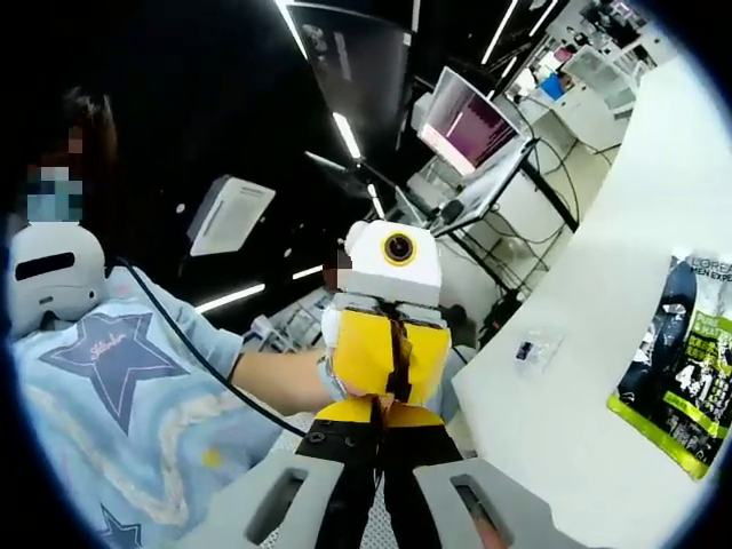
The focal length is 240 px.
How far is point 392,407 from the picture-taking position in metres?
0.092

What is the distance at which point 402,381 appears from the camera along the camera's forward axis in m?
0.081

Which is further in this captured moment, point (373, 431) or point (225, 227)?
point (225, 227)

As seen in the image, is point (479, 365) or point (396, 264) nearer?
point (396, 264)

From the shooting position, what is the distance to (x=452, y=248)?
1579mm

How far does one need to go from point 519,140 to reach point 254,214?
2640 mm

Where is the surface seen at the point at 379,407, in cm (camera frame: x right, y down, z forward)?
(-0.1, 5.3, 9.6)

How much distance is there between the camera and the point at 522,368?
0.714ft

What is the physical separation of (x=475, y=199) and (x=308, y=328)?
4394 millimetres

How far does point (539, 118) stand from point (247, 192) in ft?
11.318

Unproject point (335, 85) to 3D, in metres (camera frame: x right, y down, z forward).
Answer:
(-0.155, -0.679, 0.598)

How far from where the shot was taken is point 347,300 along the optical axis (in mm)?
172

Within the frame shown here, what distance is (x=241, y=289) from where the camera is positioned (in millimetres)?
3403

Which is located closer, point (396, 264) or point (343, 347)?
point (343, 347)

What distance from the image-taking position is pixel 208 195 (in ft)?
5.753

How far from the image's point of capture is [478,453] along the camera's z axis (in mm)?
176
